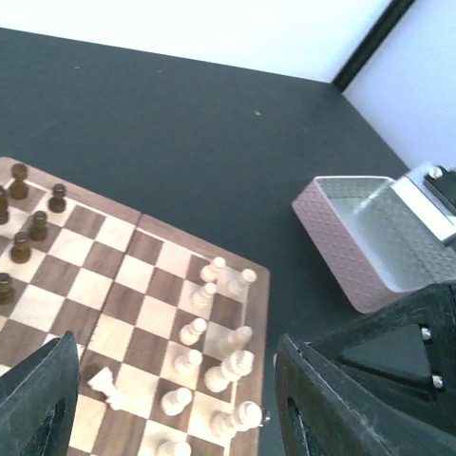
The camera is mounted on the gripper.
How far sideways, vertically and forward or back is the small cream wooden pawn seen at (173, 403) from the tool tip?
=> 0.4 cm left; 14.2 cm down; 10.4 cm forward
How far does the arm still need to advance before the fingertips are even with the board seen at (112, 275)?
=> 19.4 cm
How far is the pale pawn seen at (209, 273) in front of your fingers, counting only the gripper's forward direction?
=> 21.7 cm
Which way is the board, left or right of the gripper jaws?
=> left
State the lateral offset of the pale pawn seen at (209, 273) with respect to the gripper tips.
=> 2.6 cm right
